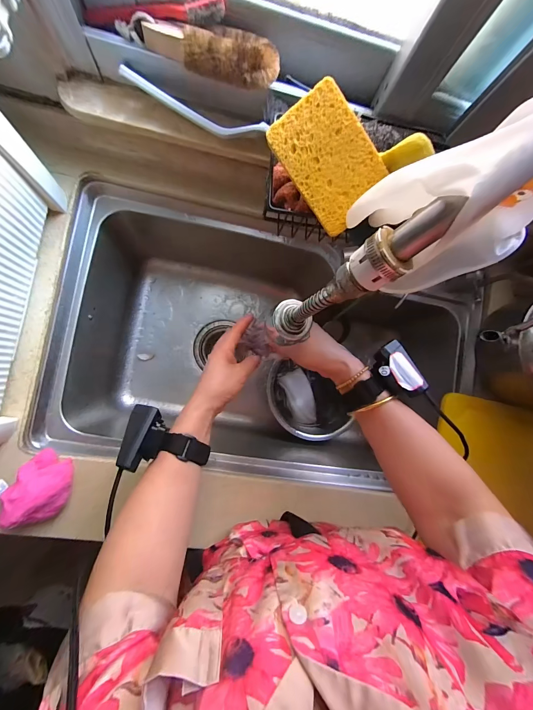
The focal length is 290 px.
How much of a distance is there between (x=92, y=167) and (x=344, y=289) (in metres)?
0.473

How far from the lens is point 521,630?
18.7cm

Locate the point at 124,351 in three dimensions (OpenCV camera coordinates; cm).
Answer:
(-31.7, -0.8, 65.6)

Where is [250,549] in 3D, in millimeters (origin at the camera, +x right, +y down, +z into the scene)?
(-19, 238, 359)

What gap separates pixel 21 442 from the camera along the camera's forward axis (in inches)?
16.58

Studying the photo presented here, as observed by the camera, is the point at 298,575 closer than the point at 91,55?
Yes

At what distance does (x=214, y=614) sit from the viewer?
0.744 ft

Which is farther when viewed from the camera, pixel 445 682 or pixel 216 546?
pixel 216 546

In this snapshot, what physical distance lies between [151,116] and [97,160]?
124mm

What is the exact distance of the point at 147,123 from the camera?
0.387 metres

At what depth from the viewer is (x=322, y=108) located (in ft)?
0.817

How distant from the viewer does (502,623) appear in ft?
0.638

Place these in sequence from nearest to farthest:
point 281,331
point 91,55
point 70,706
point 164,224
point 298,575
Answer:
point 70,706 < point 298,575 < point 281,331 < point 91,55 < point 164,224

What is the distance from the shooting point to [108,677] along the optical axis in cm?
19.6

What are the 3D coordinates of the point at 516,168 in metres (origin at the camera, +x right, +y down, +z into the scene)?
(0.117, -0.088, 0.138)

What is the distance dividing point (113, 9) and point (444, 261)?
46.7 cm

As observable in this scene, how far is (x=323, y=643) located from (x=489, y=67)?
0.565m

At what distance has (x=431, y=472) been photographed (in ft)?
0.988

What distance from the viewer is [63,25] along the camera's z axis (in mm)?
319

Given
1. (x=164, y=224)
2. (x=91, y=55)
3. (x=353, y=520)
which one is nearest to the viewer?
(x=91, y=55)

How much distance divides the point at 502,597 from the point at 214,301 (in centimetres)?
65.4

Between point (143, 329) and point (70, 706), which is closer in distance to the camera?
point (70, 706)

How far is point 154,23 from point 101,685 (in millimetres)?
603
